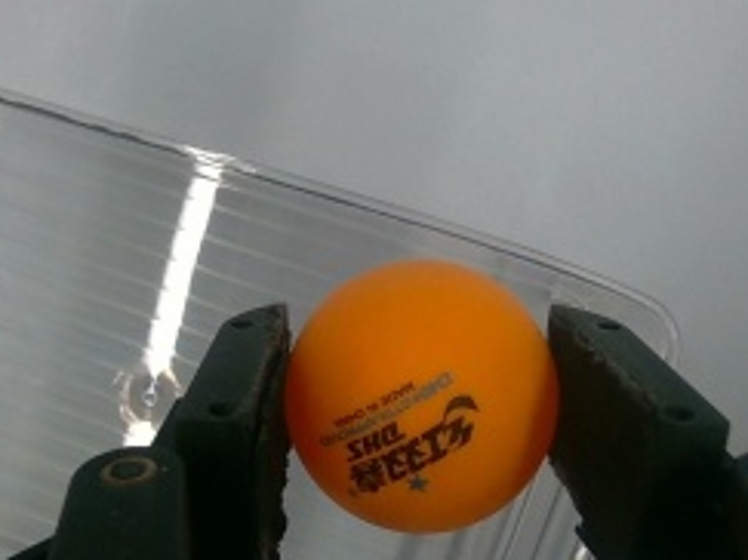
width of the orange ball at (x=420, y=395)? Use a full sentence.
The real width of the orange ball at (x=420, y=395) is roughly 1.3 inches.
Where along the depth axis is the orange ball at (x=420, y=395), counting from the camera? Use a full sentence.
The camera is separated from the orange ball at (x=420, y=395) by 3.0 inches.
